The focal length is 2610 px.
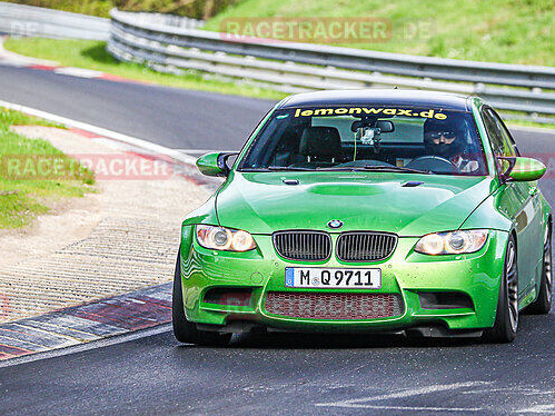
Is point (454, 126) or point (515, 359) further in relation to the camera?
point (454, 126)

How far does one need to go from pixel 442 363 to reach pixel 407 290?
48 cm

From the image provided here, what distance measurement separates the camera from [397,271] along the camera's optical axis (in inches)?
606

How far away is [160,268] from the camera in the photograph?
2186cm

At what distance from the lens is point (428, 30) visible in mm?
71592

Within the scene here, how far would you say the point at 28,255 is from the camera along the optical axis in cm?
2275

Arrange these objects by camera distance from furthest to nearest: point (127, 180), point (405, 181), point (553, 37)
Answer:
point (553, 37)
point (127, 180)
point (405, 181)

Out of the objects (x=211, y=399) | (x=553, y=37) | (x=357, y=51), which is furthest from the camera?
(x=553, y=37)

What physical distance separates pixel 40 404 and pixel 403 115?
565 cm

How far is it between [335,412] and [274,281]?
272 centimetres

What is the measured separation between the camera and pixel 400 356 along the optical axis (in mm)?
15689

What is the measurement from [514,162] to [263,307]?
328 centimetres

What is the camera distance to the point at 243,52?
58822 mm

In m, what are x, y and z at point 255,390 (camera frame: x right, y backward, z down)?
(-0.12, -13.82, 0.97)

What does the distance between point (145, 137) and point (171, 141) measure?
716 millimetres

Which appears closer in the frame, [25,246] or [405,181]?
[405,181]

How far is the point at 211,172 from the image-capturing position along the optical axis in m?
18.1

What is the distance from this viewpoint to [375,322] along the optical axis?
15.4m

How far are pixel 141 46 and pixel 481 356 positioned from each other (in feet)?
158

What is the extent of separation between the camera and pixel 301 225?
1564cm

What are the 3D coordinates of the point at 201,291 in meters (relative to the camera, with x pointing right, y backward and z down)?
(-0.46, -15.84, 0.51)

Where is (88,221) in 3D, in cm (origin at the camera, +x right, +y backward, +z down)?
(-189, -2614, 14)

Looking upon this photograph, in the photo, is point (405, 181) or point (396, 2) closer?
point (405, 181)
